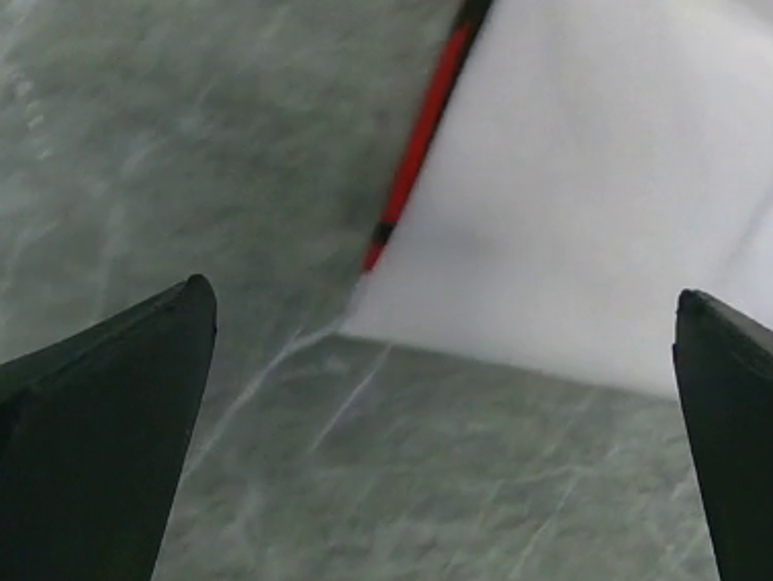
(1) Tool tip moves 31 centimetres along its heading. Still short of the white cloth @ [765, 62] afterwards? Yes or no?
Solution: No.
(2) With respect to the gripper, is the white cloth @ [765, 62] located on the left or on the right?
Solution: For alignment with the white cloth @ [765, 62], the direction of travel is right.
